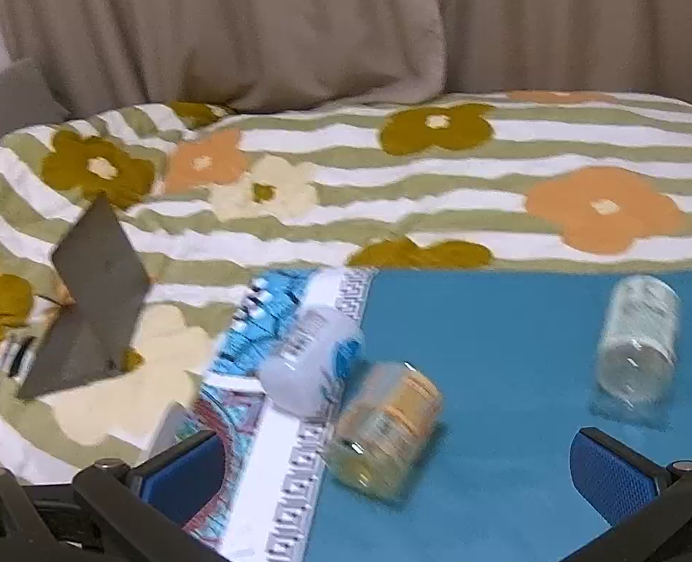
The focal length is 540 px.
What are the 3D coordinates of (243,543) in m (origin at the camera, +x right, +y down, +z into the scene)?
(-0.076, 0.184, 0.345)

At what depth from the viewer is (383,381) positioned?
14.53 inches

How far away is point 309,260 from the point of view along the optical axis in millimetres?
925

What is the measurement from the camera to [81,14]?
1374 mm

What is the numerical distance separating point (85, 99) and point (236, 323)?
1431 millimetres

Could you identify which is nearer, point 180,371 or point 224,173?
point 180,371

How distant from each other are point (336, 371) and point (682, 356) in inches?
11.66

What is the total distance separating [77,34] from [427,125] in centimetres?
113.7

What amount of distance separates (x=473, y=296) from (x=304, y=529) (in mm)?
270

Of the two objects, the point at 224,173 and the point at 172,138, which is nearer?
the point at 224,173

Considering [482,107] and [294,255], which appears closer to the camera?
[294,255]

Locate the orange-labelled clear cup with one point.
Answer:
(383, 427)

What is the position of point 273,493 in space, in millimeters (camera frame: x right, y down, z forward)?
(-56, 156, 375)

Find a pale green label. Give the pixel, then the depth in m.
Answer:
(642,312), 0.363 m

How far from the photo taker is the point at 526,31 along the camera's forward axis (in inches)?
53.15

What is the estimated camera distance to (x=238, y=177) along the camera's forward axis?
1.214 metres

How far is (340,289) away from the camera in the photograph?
54.6 centimetres

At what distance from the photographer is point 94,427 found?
0.709 meters

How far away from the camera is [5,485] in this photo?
81 millimetres
